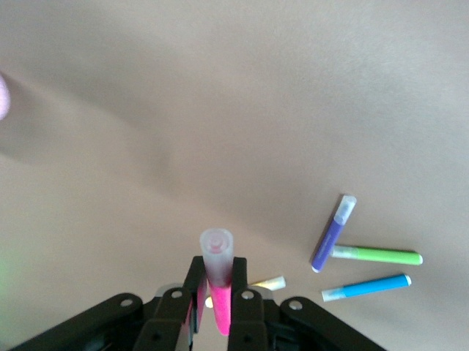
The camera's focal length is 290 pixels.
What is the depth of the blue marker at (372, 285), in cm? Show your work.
Actual size ≈ 13.1 cm
Endpoints: (323, 295), (410, 279)
Apparent size = √((410 − 323)² + (295 − 279)²) = 88 px
Depth = focal length × actual size ÷ apparent size = 290 × 13.1 ÷ 88 = 43.2 cm
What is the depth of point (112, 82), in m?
0.255
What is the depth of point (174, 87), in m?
0.258
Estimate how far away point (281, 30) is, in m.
0.230
